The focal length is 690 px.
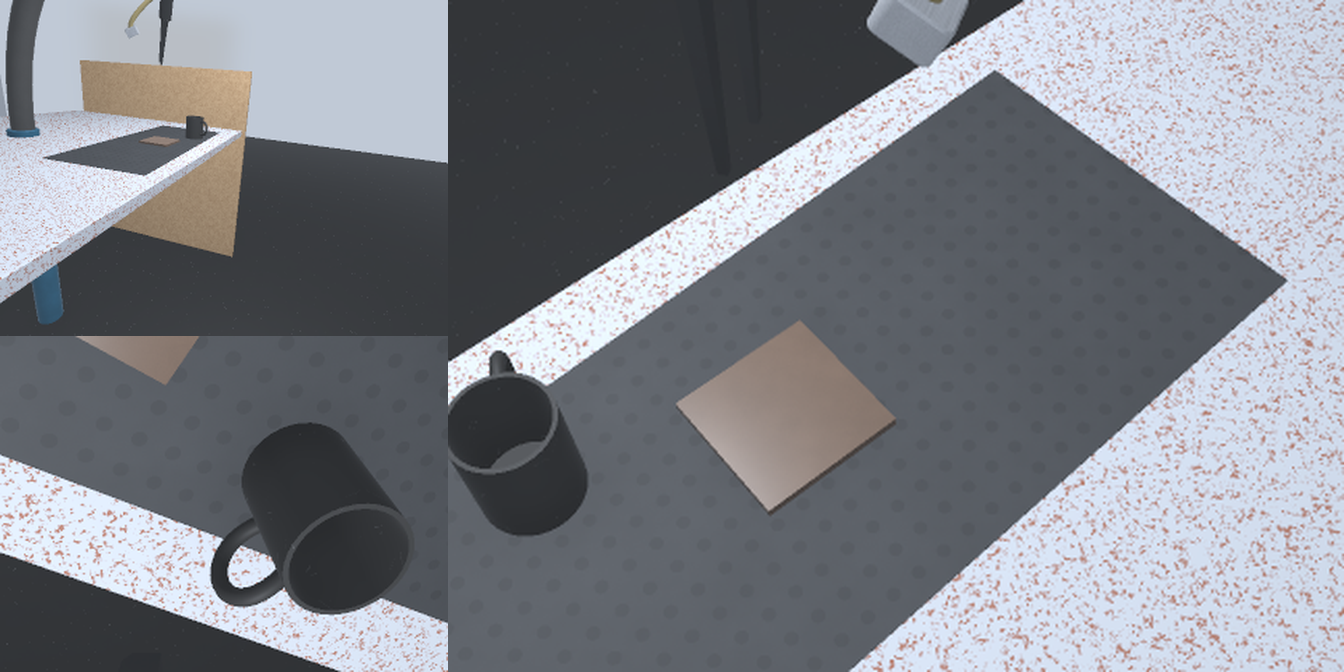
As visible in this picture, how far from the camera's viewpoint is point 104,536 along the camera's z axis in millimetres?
403

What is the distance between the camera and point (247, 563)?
44.0 centimetres

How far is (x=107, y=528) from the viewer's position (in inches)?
15.77

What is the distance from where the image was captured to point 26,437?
35.6 cm

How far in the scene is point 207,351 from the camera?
35.1 cm

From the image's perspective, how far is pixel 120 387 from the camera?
13.86 inches

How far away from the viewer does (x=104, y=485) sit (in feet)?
1.26
